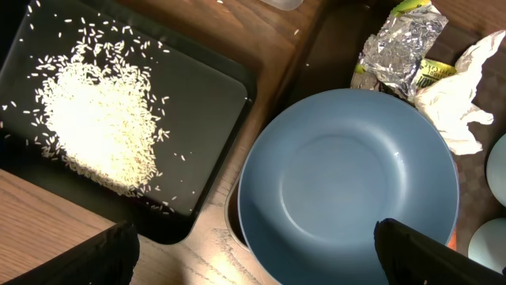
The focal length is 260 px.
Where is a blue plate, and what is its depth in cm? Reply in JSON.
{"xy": [350, 166], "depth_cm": 27.7}
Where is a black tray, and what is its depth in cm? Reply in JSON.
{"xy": [208, 83], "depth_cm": 27.3}
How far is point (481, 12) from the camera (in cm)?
27.1
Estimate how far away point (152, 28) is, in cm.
26.6
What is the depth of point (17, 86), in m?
0.272
